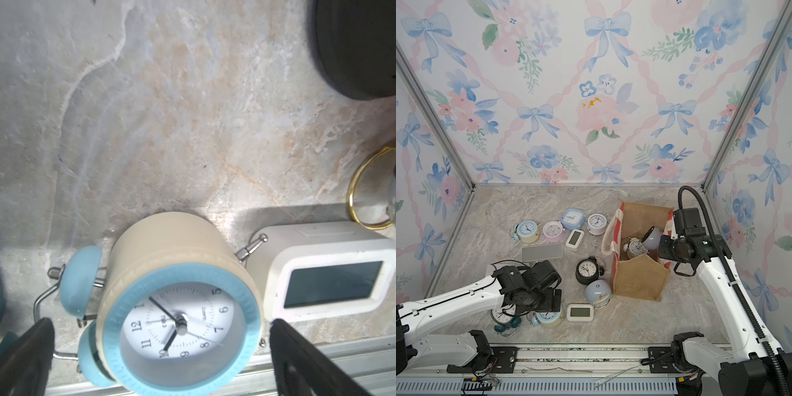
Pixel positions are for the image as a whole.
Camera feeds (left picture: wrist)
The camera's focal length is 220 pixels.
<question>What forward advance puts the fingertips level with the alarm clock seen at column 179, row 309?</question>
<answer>0.5 inches</answer>
